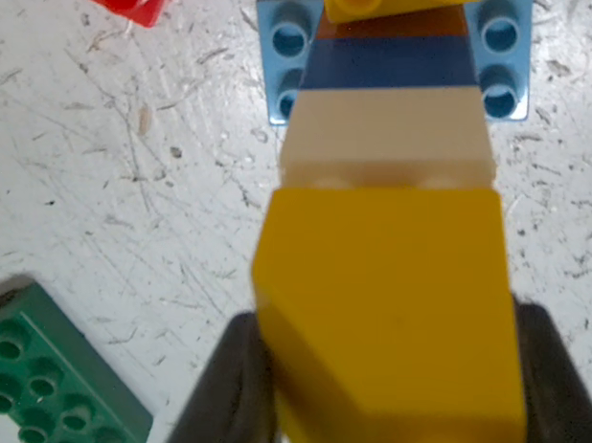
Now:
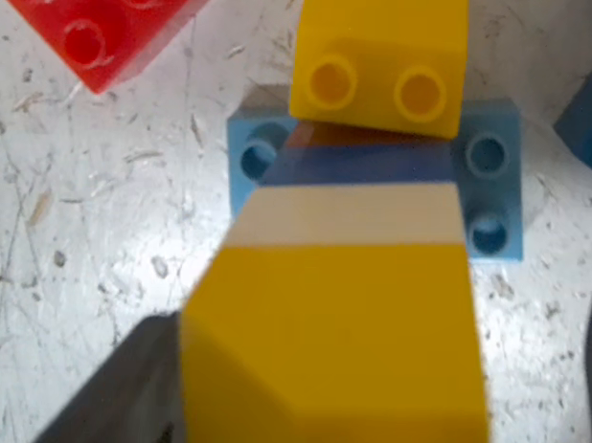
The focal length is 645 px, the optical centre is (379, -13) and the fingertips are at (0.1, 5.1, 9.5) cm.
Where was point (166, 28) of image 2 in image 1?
out of view
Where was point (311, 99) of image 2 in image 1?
[344, 7]
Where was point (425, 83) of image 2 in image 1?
out of view
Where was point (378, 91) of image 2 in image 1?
out of view
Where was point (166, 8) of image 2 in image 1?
out of view
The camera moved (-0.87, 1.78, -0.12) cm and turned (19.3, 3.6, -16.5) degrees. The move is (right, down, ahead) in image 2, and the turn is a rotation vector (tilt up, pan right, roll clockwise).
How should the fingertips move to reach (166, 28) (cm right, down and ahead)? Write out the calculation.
Match in image 1: out of view, so can't triangulate
Depth by eye ≈ 13.6 cm
Right of the camera = (x - centre x) · depth / focal length = (166 - 379) · 13.6 / 645 = -4.5 cm
Down from the camera = (y - centre y) · depth / focal length = (28 - (-13)) · 13.6 / 645 = 0.9 cm
Offset = (right, down, depth) - fingertips = (-4.5, 0.9, 13.6) - (0.1, 5.1, 9.5) = (-4.6, -4.2, 4.1) cm
Is that point where the fingertips would close? no
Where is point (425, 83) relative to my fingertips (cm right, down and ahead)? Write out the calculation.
Match in image 1: out of view, so can't triangulate
Depth by eye ≈ 12.2 cm
Right of the camera = (x - centre x) · depth / focal length = (425 - 379) · 12.2 / 645 = 0.9 cm
Down from the camera = (y - centre y) · depth / focal length = (83 - (-13)) · 12.2 / 645 = 1.8 cm
Offset = (right, down, depth) - fingertips = (0.9, 1.8, 12.2) - (0.1, 5.1, 9.5) = (0.8, -3.3, 2.7) cm
Is that point where the fingertips would close? no
